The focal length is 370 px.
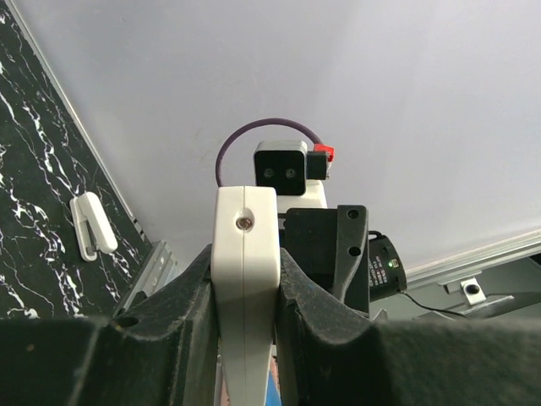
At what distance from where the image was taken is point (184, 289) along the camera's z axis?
0.095 metres

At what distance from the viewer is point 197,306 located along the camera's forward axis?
0.279 feet

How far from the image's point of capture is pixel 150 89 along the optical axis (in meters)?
0.714

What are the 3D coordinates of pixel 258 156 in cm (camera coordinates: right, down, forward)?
(-1.0, -3.7, 29.7)

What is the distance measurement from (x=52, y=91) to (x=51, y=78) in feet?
0.138

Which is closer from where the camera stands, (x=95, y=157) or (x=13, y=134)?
(x=13, y=134)

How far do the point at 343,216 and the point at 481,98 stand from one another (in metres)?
0.621

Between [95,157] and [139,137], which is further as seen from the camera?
[139,137]

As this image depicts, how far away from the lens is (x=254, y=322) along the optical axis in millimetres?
117

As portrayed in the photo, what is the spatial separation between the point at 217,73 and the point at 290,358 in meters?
0.692

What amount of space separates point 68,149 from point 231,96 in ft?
1.036

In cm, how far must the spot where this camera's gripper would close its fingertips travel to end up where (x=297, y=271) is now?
4.1

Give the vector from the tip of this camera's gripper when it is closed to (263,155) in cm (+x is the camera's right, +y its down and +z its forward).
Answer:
(0.4, -5.8, 14.7)

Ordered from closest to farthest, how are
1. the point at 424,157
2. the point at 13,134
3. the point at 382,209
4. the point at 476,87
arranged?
the point at 13,134 → the point at 476,87 → the point at 424,157 → the point at 382,209

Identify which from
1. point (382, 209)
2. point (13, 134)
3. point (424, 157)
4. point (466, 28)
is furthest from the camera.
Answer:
point (382, 209)

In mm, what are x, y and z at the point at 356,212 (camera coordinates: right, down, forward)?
(62, 7, 268)

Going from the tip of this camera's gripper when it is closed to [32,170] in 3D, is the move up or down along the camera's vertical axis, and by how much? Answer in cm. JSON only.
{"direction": "up", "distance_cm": 6.7}

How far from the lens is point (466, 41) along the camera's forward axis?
0.678 m

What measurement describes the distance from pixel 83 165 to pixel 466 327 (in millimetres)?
714

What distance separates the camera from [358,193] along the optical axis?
813 millimetres

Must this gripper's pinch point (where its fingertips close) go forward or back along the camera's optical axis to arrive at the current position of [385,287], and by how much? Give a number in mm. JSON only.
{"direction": "forward", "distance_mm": 177}

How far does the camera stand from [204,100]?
2.373ft

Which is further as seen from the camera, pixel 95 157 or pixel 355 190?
pixel 355 190

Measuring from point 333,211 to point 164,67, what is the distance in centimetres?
56.0

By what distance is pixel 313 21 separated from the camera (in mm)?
666

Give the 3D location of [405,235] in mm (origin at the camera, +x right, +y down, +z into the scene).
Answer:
(312, 75, 861)

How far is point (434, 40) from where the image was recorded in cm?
67.6
